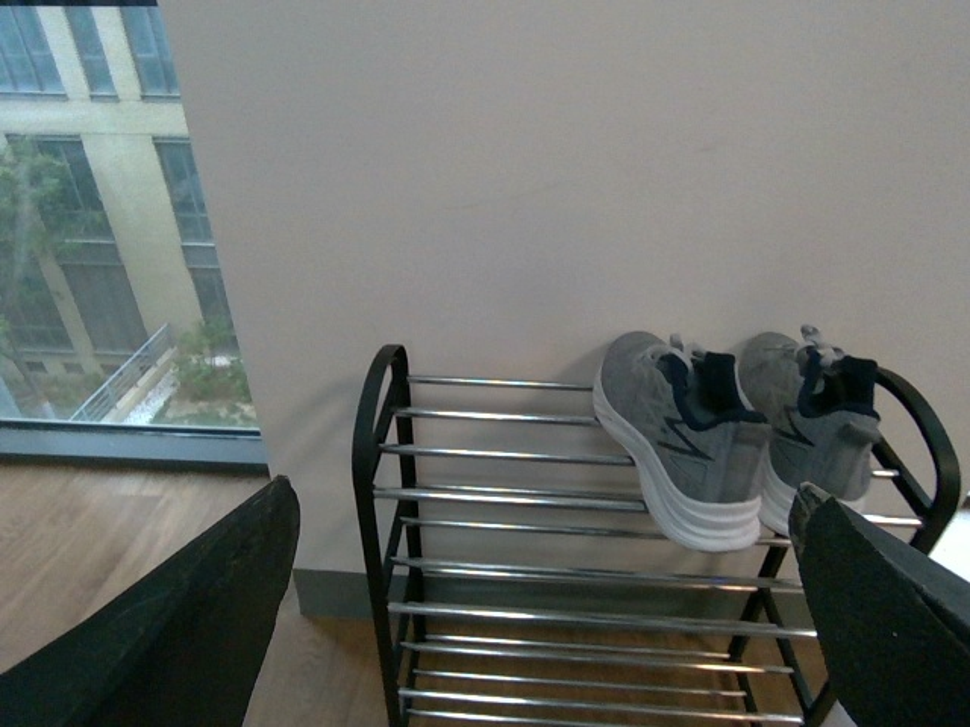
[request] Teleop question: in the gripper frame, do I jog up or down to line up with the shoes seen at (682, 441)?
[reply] In the tool frame, the vertical direction toward the shoes seen at (682, 441) is down.
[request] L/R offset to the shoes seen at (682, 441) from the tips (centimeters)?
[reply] The off-center distance of the shoes seen at (682, 441) from the gripper centerline is 13.9 cm right.
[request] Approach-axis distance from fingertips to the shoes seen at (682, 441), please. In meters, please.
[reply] Depth-wise, along the approach, the shoes seen at (682, 441) lies in front of the fingers by 0.284 m.
